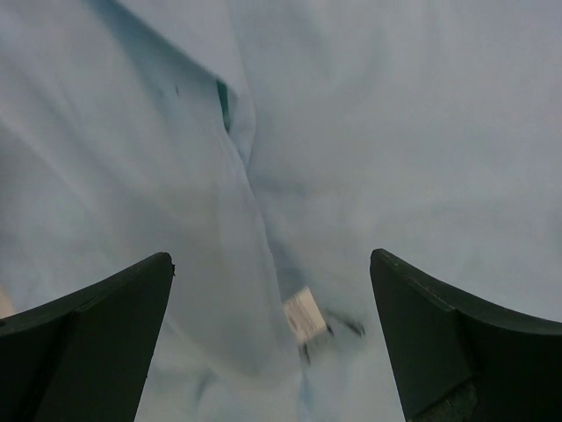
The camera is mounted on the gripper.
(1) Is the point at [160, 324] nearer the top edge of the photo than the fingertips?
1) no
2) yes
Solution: 1)
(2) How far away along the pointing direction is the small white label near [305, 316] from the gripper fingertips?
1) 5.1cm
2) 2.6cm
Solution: 2)
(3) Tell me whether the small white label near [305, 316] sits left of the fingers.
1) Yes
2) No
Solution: 2)
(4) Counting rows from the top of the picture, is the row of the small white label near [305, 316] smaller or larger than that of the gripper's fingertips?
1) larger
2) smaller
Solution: 1)
